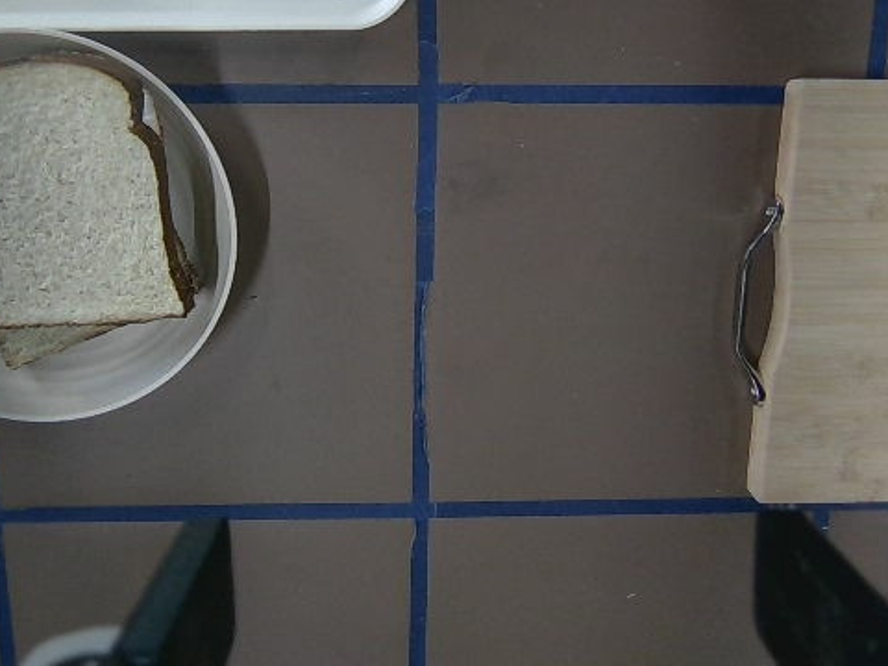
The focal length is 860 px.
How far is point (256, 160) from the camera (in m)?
0.46
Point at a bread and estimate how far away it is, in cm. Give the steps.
Position in the image: (43, 158)
Endpoints: (13, 62), (95, 333)
Apparent size = sqrt((95 - 13)^2 + (333 - 62)^2) = 283 px
Real size ≈ 14.1 cm
Depth = focal length * real size / apparent size = 860 * 14.1 / 283 = 42.8 cm
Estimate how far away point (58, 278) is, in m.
0.44
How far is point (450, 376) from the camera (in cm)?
48.3
